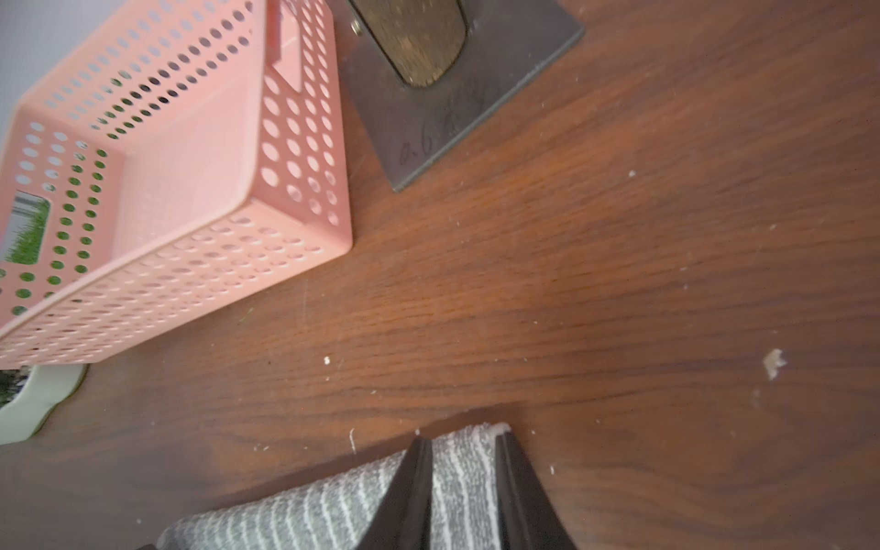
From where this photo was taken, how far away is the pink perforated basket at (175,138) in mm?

344

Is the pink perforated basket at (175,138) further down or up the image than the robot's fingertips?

up

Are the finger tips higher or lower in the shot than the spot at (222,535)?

higher

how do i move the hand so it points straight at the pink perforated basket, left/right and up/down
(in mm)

left 310 and up 63

